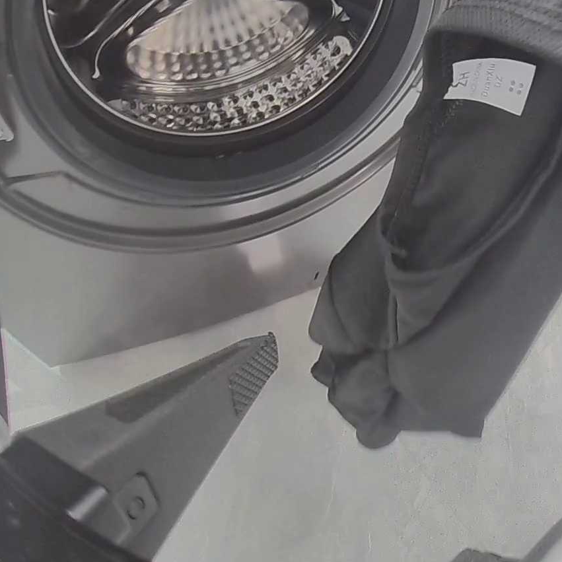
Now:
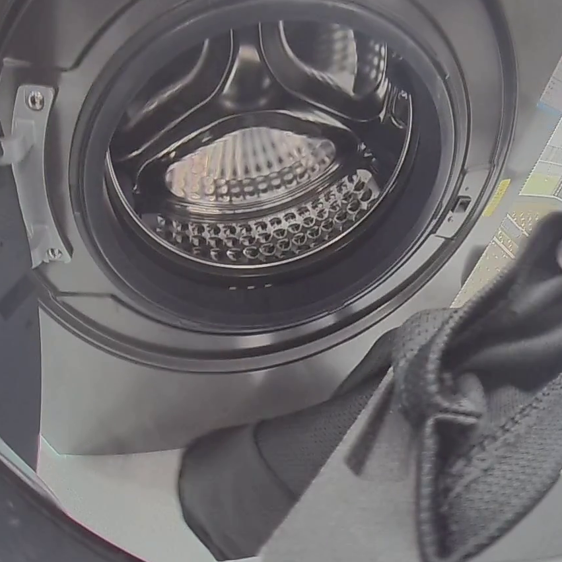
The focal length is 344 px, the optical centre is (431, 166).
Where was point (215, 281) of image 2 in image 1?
[180, 151]
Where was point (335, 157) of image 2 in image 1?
[308, 23]
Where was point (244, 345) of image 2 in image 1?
[221, 217]
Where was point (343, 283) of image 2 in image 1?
[318, 143]
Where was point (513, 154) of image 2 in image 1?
hidden
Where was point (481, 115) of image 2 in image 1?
out of view
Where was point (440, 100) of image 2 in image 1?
out of view
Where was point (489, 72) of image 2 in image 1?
out of view
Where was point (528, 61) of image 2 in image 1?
out of view
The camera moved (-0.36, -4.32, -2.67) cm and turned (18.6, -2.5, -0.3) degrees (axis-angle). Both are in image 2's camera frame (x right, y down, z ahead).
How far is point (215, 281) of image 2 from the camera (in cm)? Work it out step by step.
In image 1: (180, 151)
Lens distortion: too large to triangulate
Estimated depth ≈ 31.8 cm
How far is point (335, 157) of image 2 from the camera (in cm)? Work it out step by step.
In image 1: (308, 23)
Lens distortion: too large to triangulate
Estimated depth ≈ 62.9 cm
